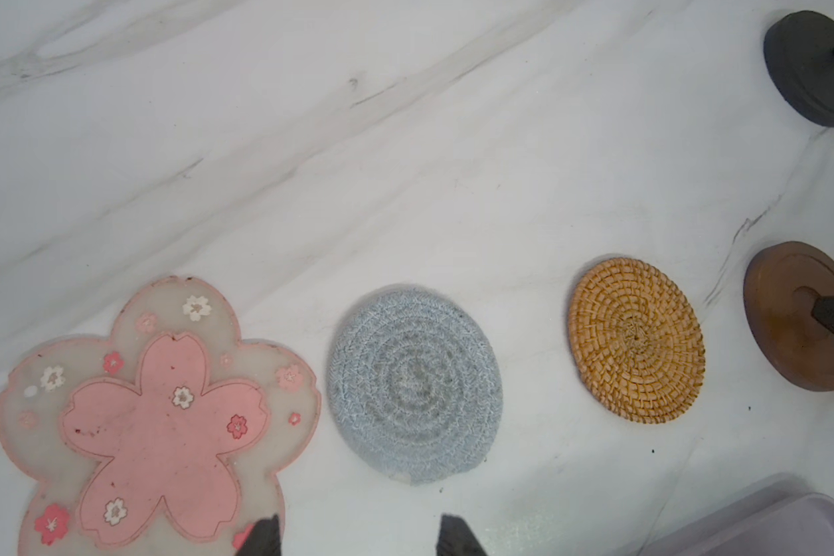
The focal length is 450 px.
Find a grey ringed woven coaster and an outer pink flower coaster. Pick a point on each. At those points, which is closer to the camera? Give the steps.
Grey ringed woven coaster: at (414, 375), depth ≈ 26.3 cm
Outer pink flower coaster: at (153, 425), depth ≈ 22.8 cm
Depths: 22.8 < 26.3
Closer to the camera: outer pink flower coaster
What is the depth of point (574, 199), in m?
0.329
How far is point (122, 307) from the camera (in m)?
0.239
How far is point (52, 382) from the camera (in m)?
0.222
